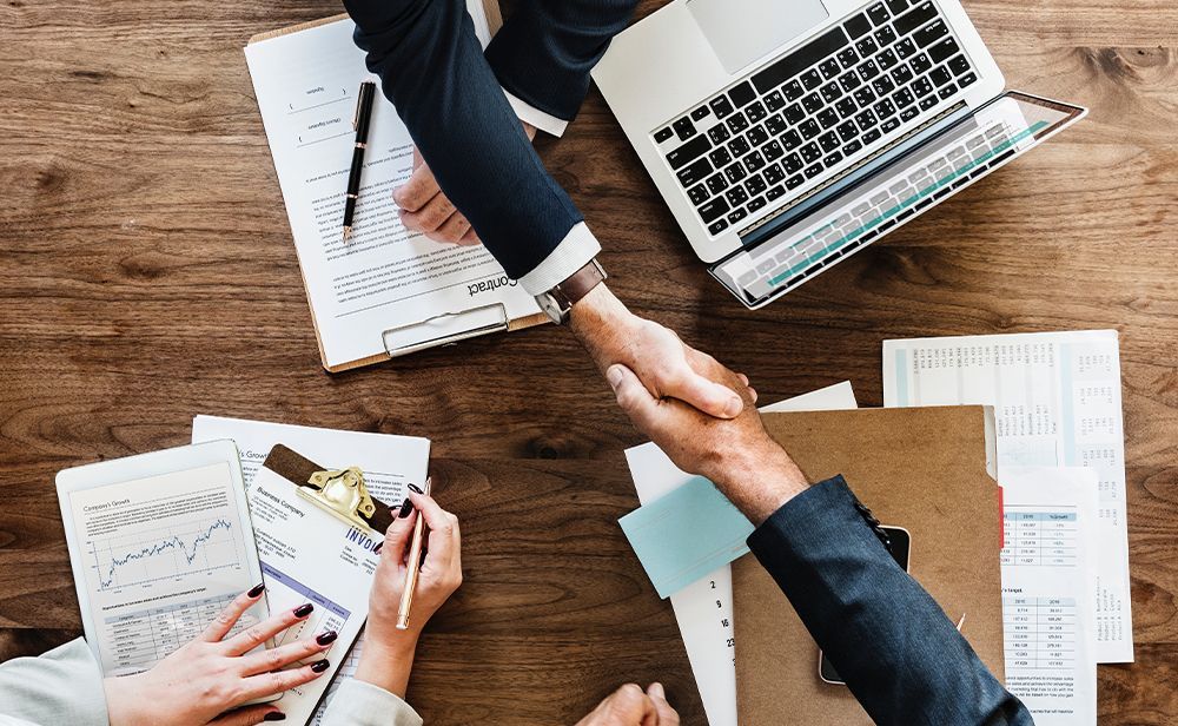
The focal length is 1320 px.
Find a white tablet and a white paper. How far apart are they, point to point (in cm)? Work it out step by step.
White tablet: at (158, 548), depth ≈ 118.2 cm
White paper: at (379, 237), depth ≈ 116.8 cm
Offset in the image plane ≈ 34.3 cm
Depth offset = 118.2 - 116.8 = 1.4 cm
Distance = √(offset in the image plane² + depth offset²) = √(34.3² + 1.4²) = 34.3 cm
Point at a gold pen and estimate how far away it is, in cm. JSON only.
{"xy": [412, 567], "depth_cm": 112.6}
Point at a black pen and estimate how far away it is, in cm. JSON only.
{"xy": [358, 152], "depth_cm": 116.0}
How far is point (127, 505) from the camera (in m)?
1.181
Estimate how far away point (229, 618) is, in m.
1.166
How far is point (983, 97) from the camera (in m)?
1.103
